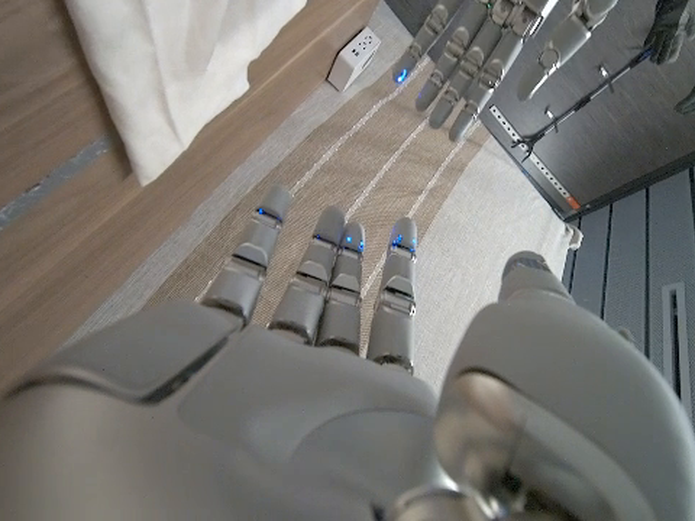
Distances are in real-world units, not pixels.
A straight line from the spot at pixel [634, 80] to the spot at pixel [497, 212] would be 137.1 cm long.
The 3D distance between the spot at pixel [652, 210] and the spot at pixel [154, 265] comes to 224.3 cm.
The depth at the spot at pixel [497, 212] is 86.5 cm.
The camera is separated from the spot at pixel [652, 210] by 159.4 cm.
The distance from the camera to the spot at pixel [634, 80] is 147.8 cm.
The distance between the camera and the spot at pixel [511, 178] comes out to 94.0 cm.
Between the spot at pixel [536, 174] and the spot at pixel [133, 84], the distance is 232.7 cm.
As far as I can tell, the spot at pixel [133, 84] is 23.9 cm from the camera.
